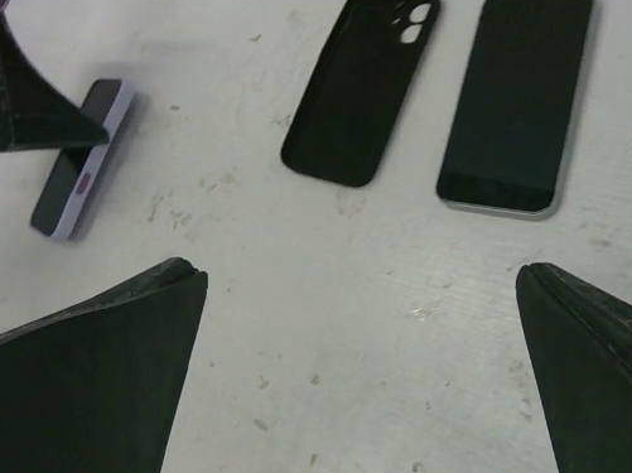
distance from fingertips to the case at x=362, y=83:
25.4 cm
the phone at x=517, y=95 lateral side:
right
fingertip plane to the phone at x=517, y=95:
17.5 cm
